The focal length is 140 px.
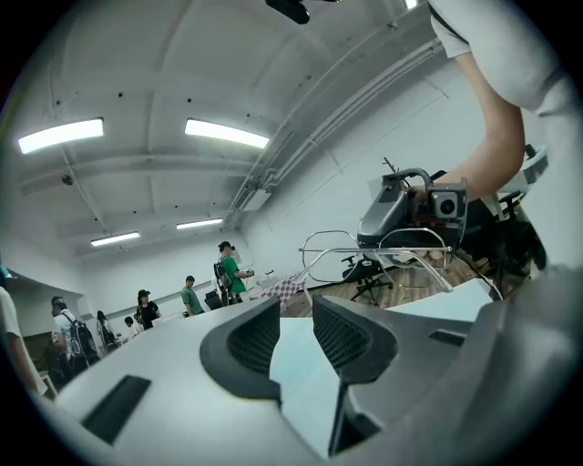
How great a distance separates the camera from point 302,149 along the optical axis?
2.61 meters

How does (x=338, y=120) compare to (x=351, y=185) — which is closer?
(x=338, y=120)

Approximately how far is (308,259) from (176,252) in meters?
3.92

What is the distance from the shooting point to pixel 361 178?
2435 millimetres

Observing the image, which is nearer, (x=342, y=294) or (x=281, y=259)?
(x=342, y=294)

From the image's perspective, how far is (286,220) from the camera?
380.2 cm

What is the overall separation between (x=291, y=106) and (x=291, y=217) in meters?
2.59

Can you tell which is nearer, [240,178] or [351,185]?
[351,185]

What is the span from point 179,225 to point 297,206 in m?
2.94

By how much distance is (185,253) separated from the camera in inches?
139.88

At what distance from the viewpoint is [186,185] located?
2.59m

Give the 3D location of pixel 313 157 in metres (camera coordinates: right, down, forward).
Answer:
(0.456, -1.714, 2.955)

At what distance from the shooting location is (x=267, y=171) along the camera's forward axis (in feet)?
10.02

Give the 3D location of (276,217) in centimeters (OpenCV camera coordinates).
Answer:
(-52.1, -37.7, 402.8)

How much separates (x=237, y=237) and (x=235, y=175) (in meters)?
2.77

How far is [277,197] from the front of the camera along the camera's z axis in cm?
387.7

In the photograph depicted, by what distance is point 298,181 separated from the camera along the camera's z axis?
334.2 centimetres

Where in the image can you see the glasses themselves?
(383,251)
